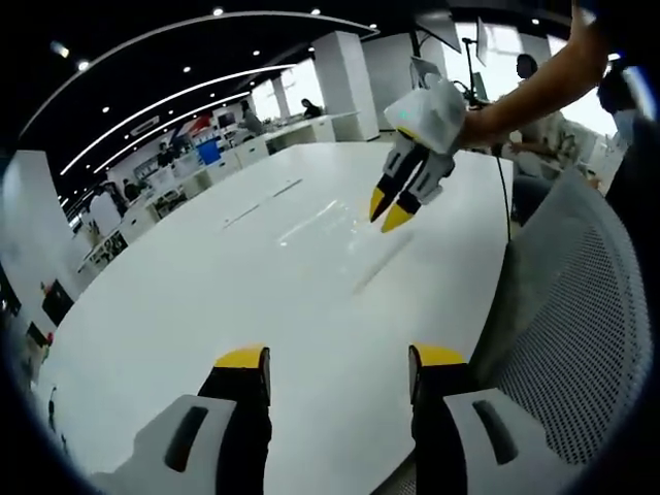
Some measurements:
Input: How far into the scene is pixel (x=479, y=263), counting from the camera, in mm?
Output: 262
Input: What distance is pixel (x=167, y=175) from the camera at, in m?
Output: 1.656
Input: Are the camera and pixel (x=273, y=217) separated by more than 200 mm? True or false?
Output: True
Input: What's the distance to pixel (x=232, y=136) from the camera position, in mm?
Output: 4083
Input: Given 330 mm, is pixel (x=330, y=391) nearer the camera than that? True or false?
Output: True
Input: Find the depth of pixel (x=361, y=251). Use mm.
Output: 339
